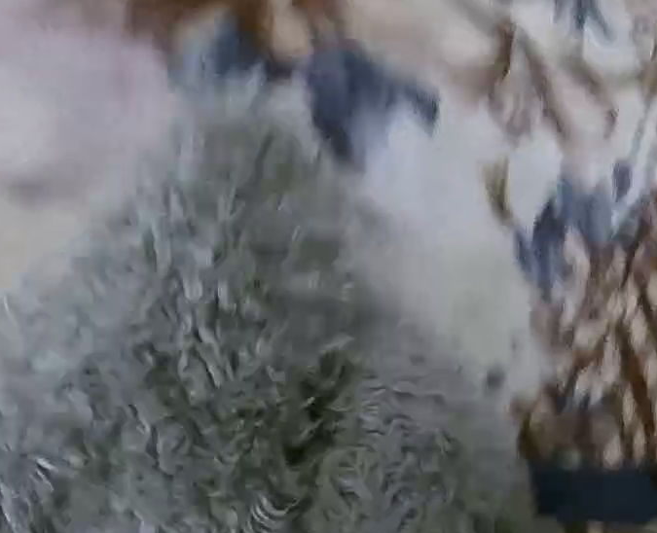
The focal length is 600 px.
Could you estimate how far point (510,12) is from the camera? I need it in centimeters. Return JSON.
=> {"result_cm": 26.0}
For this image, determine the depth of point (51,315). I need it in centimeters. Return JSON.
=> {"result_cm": 13.8}
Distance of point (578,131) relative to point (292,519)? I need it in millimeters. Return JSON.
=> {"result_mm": 235}
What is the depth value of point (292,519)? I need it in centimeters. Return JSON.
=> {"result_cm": 13.8}
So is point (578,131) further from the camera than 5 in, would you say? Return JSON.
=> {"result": true}
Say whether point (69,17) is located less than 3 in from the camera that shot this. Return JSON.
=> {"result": false}
